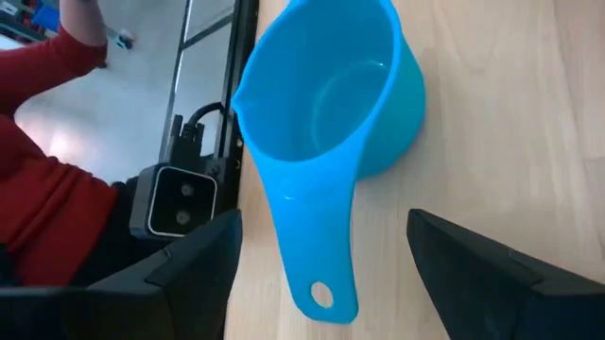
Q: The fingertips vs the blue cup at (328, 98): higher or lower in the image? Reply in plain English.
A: In the image, the fingertips appear lower than the blue cup at (328, 98).
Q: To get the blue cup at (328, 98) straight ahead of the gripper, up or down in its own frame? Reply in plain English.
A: In the tool frame, pointing straight at the blue cup at (328, 98) requires the gripper to move up.
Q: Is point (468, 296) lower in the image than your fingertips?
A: Yes.
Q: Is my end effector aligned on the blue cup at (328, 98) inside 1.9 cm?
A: No.
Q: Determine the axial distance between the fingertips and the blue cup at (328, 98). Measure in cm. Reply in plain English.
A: In the gripper's forward direction, the gap from the tips to the blue cup at (328, 98) measures 8.8 cm.
